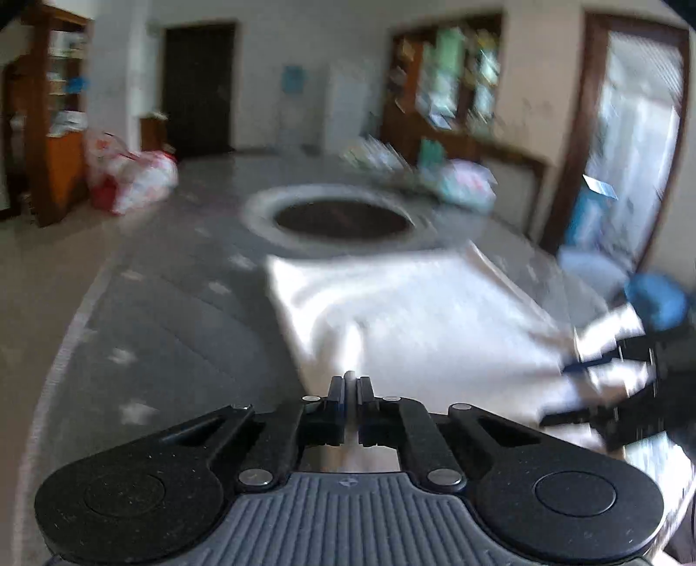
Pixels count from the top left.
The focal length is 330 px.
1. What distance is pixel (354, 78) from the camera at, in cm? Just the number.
331.9
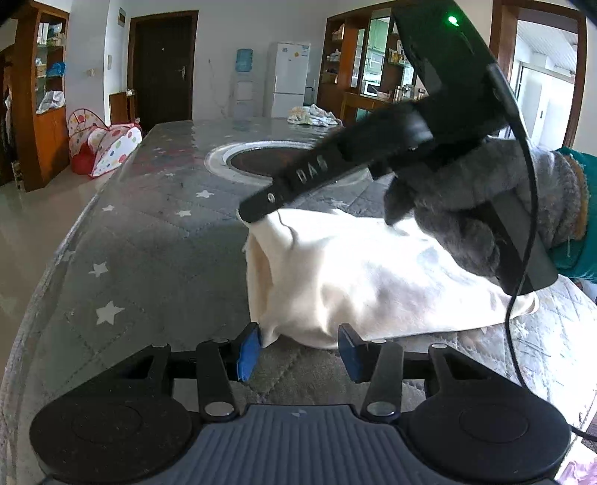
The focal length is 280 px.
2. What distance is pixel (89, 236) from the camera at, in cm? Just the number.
25.8
